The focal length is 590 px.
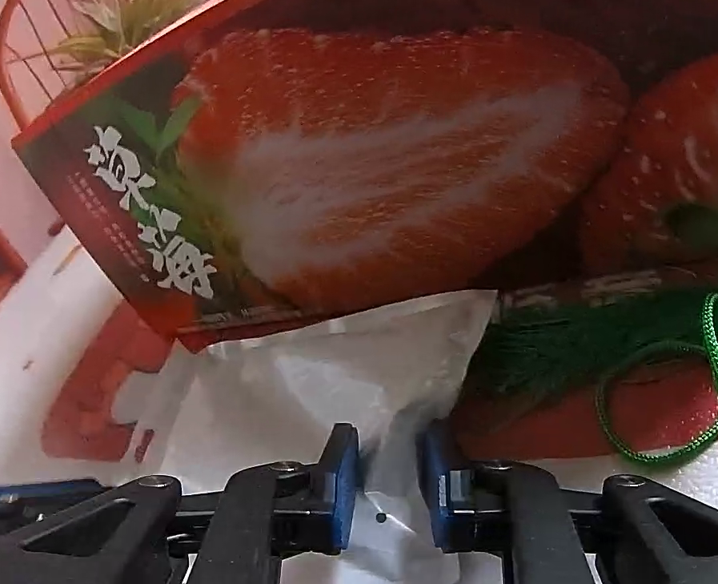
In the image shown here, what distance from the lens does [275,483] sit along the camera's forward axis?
9.4 centimetres

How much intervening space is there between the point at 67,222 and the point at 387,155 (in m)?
0.17

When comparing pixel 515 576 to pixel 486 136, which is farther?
pixel 486 136

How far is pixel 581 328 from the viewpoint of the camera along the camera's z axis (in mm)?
179

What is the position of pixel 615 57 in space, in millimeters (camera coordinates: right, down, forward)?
(67, -62, 139)

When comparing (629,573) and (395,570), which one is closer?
(629,573)

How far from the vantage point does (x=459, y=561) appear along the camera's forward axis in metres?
0.13

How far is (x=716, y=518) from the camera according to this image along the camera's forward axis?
7.0cm

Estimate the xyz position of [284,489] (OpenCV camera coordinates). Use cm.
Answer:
(-1.3, 3.3, 9.5)

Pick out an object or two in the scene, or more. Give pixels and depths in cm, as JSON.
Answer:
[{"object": "bag", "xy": [332, 382], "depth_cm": 18.4}, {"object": "box", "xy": [460, 117], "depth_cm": 16.7}, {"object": "red-patterned cloth", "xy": [660, 422], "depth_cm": 14.2}]

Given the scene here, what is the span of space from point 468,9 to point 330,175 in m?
0.07

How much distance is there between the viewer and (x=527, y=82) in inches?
6.02

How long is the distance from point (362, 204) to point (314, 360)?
0.05 metres

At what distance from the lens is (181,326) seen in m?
0.29

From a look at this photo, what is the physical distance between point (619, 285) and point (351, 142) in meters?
0.10

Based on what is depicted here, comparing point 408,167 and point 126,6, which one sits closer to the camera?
point 408,167

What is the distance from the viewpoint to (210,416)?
8.07 inches

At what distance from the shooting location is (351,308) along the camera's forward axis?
0.24 metres
